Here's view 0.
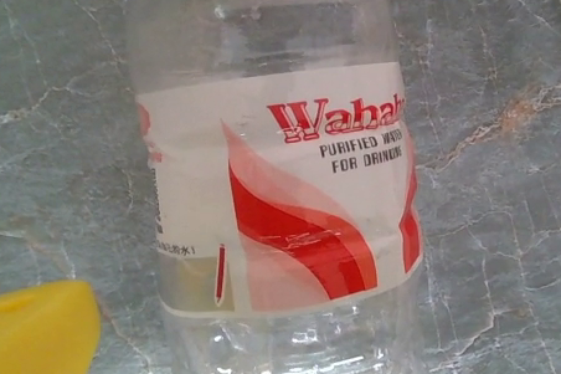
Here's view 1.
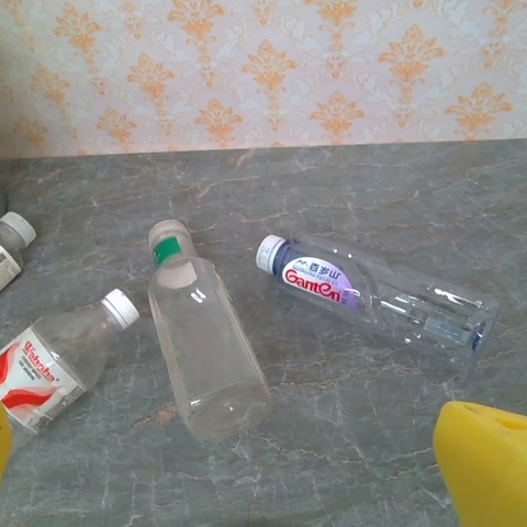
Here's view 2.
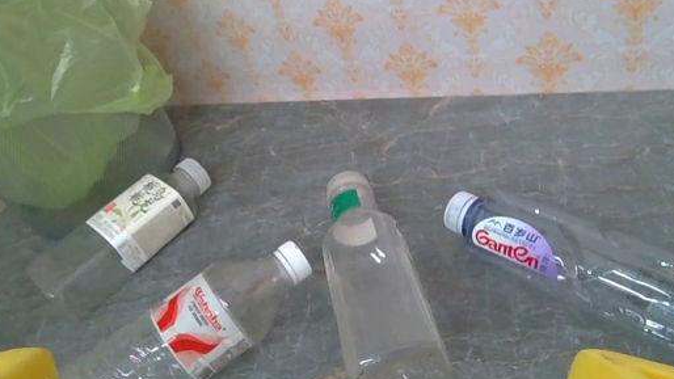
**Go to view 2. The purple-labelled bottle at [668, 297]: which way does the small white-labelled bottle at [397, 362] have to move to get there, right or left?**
right

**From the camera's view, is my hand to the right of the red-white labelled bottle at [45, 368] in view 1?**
yes

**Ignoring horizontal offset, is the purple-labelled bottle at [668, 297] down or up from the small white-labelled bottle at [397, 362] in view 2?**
up

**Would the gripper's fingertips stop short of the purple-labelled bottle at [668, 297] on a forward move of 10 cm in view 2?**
yes

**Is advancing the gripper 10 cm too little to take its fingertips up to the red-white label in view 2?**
yes

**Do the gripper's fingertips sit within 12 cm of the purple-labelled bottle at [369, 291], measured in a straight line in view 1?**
no

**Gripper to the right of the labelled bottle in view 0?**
yes

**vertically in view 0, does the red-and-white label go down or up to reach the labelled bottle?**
up

